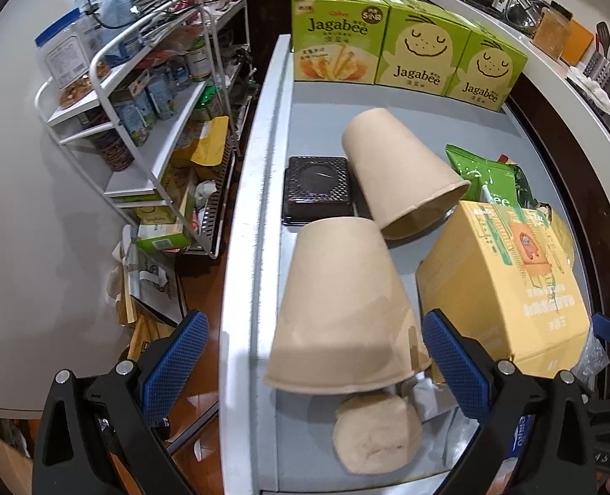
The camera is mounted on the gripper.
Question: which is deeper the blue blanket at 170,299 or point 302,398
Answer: Not visible

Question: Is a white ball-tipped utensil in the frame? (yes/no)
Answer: No

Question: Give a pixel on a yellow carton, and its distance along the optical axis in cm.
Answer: 502,288, 9 centimeters

